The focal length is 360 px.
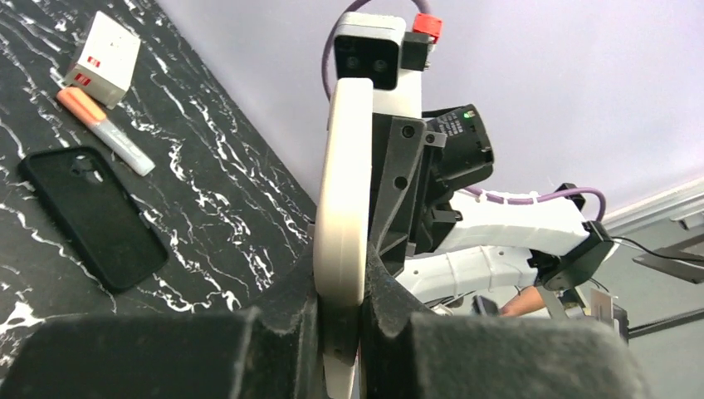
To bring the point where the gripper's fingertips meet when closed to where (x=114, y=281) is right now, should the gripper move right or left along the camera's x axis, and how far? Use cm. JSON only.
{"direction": "left", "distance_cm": 21.8}

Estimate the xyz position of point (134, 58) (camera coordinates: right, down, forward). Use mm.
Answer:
(-272, -185, 456)

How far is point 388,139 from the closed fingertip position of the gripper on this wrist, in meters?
0.10

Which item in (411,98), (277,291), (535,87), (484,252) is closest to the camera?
(277,291)

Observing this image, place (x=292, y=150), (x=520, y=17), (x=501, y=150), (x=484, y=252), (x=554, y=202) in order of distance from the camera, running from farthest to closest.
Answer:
1. (x=292, y=150)
2. (x=501, y=150)
3. (x=520, y=17)
4. (x=484, y=252)
5. (x=554, y=202)

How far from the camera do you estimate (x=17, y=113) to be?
33.9 centimetres

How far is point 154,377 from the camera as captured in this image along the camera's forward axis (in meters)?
0.03

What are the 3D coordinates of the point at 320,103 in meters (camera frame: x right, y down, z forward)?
(-0.048, -0.192, 0.695)

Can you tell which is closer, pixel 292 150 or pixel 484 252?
pixel 484 252

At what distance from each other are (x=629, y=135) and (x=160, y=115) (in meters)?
0.78

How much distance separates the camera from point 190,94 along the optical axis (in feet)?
1.89

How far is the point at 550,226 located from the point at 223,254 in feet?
1.32

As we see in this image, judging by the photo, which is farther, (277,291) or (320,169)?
(320,169)

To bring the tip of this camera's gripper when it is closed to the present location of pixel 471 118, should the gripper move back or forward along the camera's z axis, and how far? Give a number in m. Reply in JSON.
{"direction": "forward", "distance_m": 0.143}

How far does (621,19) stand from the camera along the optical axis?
0.55m

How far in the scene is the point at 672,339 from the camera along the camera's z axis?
2451 mm

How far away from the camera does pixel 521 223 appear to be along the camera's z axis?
1.301ft

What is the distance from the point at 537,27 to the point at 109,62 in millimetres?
621

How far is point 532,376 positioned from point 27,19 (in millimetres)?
562

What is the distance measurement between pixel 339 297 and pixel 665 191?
842 mm

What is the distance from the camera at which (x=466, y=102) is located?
2.130 feet

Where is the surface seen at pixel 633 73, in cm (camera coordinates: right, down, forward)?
(47.4, -21.3, 58.4)

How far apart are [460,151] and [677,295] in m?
3.29

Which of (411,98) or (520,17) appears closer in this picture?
(411,98)

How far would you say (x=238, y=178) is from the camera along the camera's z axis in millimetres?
581

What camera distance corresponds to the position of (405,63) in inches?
9.17

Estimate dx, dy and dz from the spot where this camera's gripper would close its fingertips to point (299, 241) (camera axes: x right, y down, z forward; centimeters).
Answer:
(-8.0, 5.1, 49.5)
